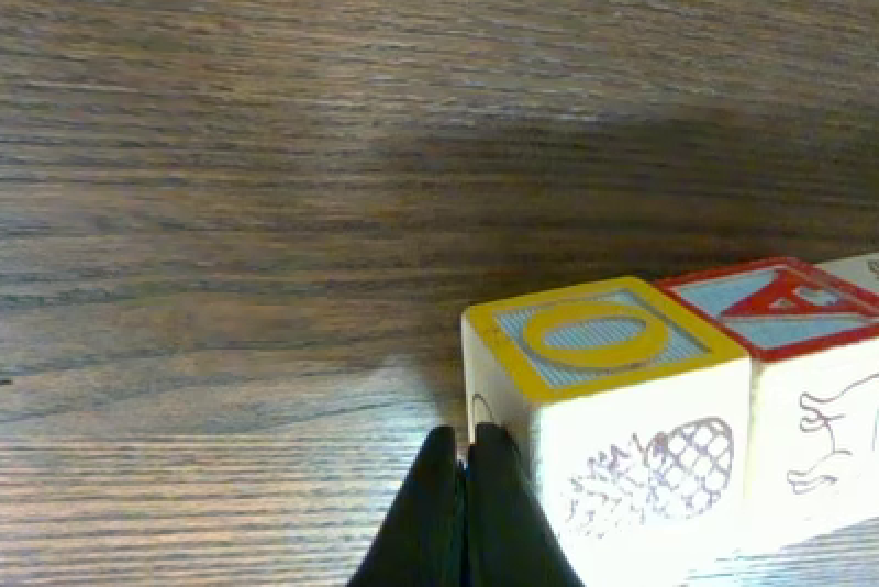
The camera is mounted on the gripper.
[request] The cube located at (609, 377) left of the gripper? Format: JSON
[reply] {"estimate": false}
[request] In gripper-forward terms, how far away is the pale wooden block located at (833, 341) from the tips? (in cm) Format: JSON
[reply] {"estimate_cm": 0.7}
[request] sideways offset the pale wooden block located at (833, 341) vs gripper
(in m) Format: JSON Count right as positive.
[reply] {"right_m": 0.049}
